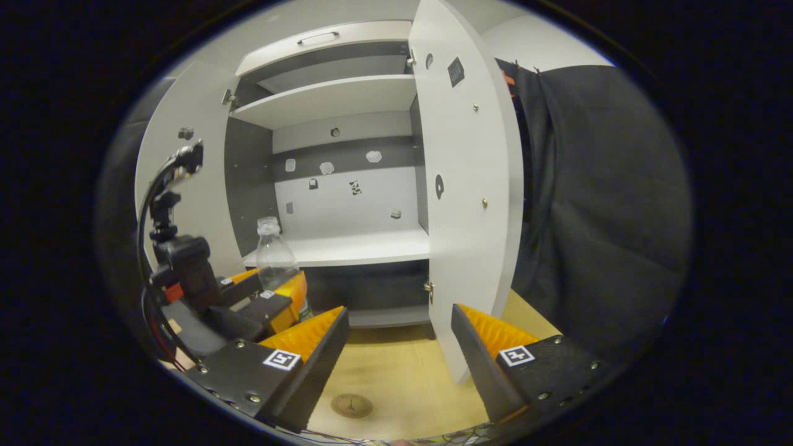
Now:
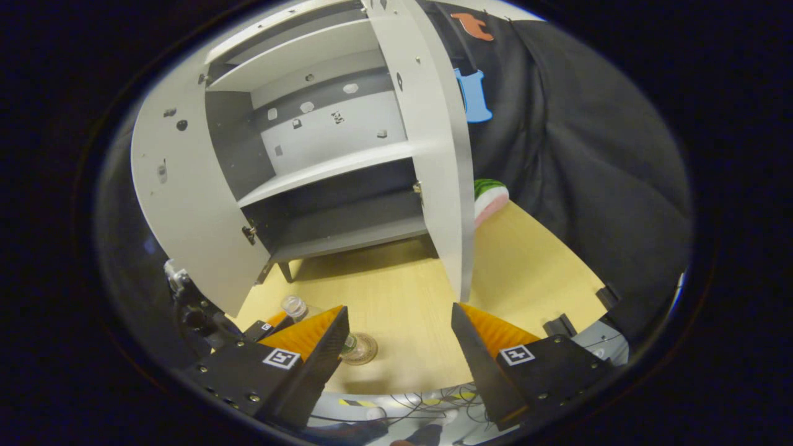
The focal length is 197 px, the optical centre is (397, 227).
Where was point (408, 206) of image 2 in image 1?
[413, 295]
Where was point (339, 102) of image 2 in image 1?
[359, 170]
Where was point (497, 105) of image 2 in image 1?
hidden
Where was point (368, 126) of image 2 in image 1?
[384, 203]
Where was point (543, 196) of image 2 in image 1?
[537, 276]
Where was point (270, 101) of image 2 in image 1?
[291, 149]
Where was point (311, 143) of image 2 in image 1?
[324, 208]
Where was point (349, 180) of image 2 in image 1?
hidden
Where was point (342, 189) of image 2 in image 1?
hidden
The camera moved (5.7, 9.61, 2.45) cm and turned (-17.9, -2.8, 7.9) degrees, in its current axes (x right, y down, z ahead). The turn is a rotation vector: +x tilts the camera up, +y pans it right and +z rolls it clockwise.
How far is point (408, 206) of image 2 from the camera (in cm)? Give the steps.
In image 1: (413, 295)
Lens distortion: too large to triangulate
Depth ~ 61.1 cm
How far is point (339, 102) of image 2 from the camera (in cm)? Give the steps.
In image 1: (359, 170)
Lens distortion: too large to triangulate
Depth ~ 51.2 cm
